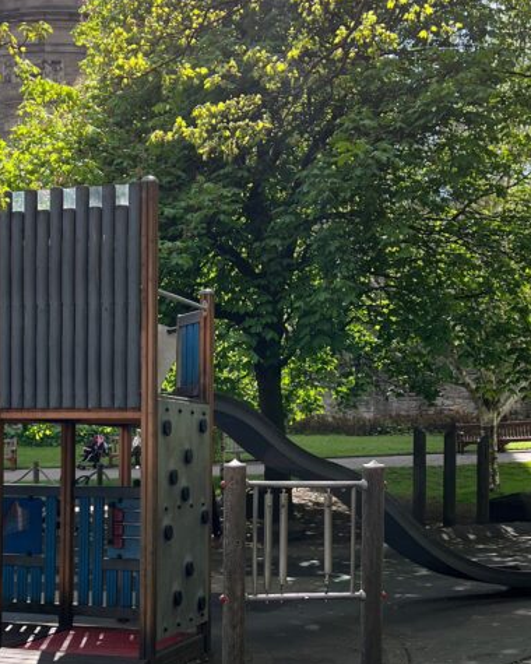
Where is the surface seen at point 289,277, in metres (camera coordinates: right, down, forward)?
(0.42, -0.95, 21.03)

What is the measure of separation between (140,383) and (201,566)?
2379 millimetres

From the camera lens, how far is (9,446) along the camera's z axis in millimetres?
32121

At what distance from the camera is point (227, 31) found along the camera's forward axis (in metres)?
20.9

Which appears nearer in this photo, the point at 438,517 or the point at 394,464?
the point at 438,517

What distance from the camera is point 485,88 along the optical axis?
19782 mm

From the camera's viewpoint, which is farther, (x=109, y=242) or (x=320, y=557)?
(x=320, y=557)

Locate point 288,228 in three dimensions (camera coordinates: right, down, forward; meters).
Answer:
(0.38, -1.77, 20.51)

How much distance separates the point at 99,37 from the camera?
23.9m

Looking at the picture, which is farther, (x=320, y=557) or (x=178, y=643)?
(x=320, y=557)

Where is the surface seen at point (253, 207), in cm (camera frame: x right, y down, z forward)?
(-23, -228, 2199)

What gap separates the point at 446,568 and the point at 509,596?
1.04 meters

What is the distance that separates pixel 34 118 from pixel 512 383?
11.8m

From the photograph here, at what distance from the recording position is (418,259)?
2247 centimetres

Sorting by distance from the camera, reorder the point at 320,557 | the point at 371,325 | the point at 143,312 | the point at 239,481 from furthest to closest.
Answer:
the point at 371,325 > the point at 320,557 > the point at 143,312 > the point at 239,481

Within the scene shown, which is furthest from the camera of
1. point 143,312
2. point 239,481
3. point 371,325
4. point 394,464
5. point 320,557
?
point 394,464

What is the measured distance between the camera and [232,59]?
64.7 feet

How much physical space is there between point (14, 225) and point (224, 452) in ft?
65.8

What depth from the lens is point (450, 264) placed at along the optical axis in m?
22.3

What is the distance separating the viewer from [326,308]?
1903 cm

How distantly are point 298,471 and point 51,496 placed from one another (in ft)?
12.7

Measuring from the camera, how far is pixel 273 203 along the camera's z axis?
21.8 metres

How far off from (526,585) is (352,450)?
843 inches
